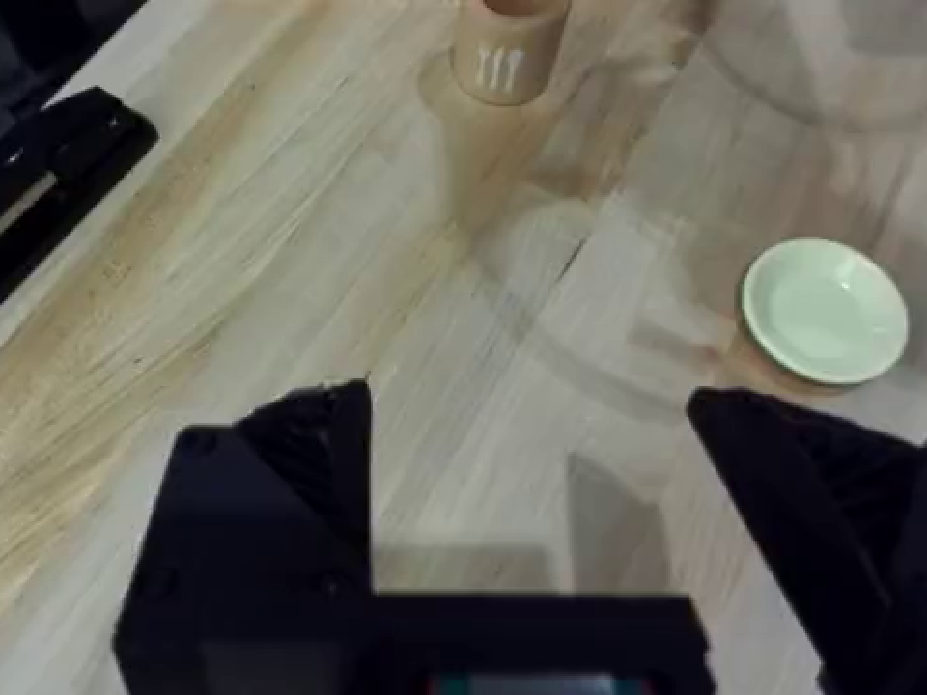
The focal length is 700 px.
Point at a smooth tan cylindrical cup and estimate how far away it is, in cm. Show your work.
Position in the image: (508, 29)
Opposite edges: (452, 52), (557, 52)
Span in the image = 557 − 452 = 105 px
Actual span ≈ 5.8 cm
Depth = focal length × actual span / span in the image = 700 × 5.8 / 105 = 38.7 cm
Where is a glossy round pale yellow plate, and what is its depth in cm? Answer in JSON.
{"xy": [823, 298], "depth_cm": 36.2}
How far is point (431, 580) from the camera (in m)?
0.319
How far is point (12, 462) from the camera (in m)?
0.342
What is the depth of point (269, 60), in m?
0.435
